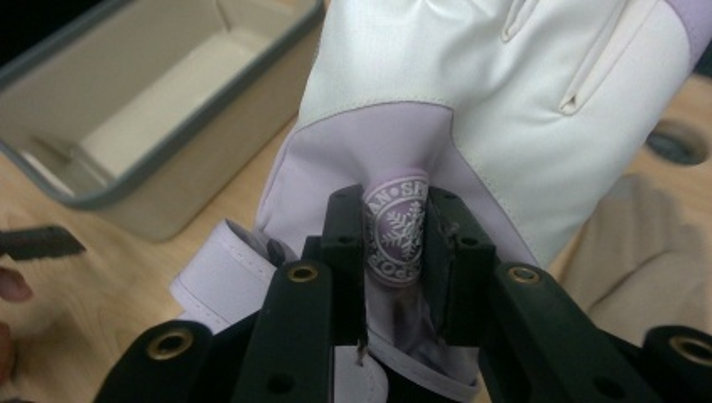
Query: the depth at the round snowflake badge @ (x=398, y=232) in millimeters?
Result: 92
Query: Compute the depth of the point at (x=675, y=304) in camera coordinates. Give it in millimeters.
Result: 242
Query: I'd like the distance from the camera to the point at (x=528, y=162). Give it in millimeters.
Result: 107
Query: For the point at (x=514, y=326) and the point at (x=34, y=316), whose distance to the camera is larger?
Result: point at (x=34, y=316)
